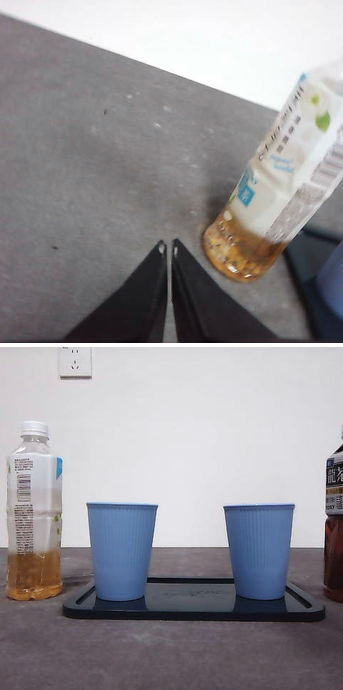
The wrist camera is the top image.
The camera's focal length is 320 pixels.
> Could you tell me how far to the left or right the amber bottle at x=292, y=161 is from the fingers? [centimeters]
8.7 cm to the right
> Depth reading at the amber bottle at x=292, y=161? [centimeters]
23.2 cm
